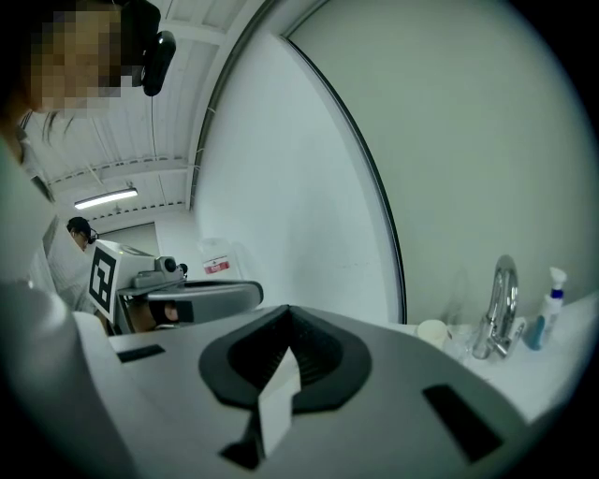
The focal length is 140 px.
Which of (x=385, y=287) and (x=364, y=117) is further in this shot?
(x=364, y=117)

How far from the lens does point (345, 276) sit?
428 mm

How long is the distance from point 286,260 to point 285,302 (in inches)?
9.90

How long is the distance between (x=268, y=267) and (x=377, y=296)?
577 mm

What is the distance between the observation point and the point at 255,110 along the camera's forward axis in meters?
0.602

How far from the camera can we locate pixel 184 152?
158.5 centimetres

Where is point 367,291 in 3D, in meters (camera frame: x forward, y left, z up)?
(0.380, -0.207, -0.156)

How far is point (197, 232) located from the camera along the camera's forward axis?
3020 mm

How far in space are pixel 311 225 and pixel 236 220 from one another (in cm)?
71.7

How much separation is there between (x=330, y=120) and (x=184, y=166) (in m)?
2.415

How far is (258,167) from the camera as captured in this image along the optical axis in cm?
66.8

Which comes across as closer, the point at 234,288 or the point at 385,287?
the point at 234,288

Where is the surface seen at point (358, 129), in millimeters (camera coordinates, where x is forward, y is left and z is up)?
(422, -227, 405)

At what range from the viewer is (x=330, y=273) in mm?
471

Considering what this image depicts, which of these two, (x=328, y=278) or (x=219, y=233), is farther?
(x=219, y=233)

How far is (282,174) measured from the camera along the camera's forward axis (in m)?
0.552

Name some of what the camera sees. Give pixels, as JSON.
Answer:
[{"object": "cup", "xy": [431, 332]}, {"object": "bottle", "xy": [549, 314]}, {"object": "faucet", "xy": [502, 308]}]

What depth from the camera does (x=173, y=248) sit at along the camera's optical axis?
2.811 m
